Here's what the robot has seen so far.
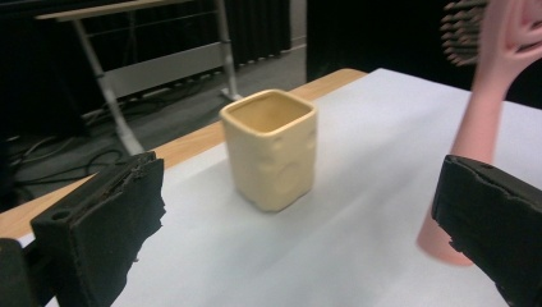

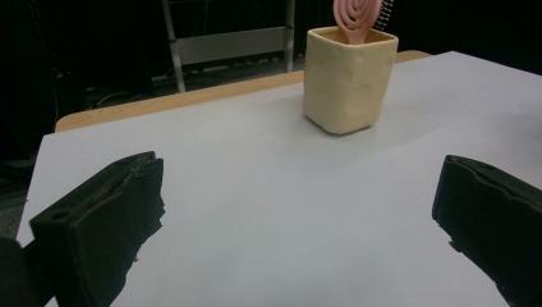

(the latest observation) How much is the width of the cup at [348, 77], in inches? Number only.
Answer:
3.8
